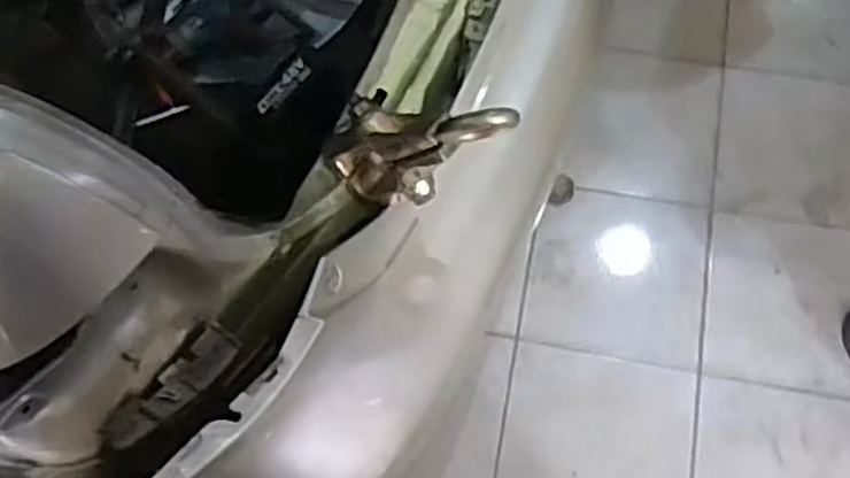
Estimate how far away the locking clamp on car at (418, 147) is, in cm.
74.8
